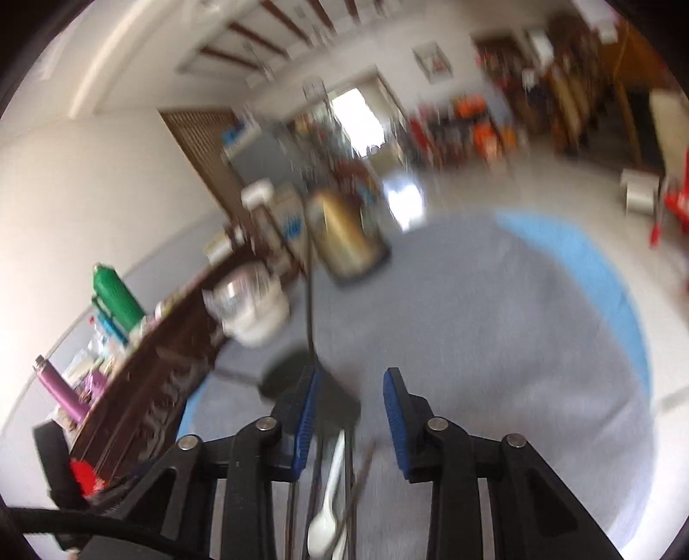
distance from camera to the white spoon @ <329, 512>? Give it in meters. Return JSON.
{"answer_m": 0.203}

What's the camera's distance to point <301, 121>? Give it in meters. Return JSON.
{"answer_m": 3.752}

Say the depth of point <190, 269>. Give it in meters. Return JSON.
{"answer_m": 1.828}

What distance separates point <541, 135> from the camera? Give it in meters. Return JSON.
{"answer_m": 2.760}

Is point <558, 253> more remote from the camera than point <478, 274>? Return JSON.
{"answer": false}

